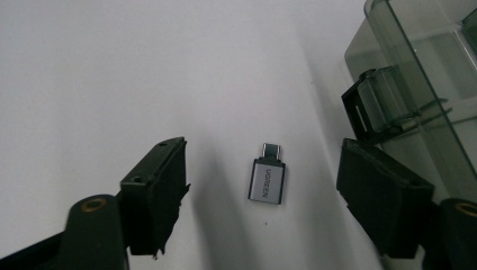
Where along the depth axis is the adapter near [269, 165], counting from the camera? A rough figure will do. ~11 centimeters
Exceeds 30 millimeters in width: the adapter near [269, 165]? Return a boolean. False
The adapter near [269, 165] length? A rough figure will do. ~3 centimeters
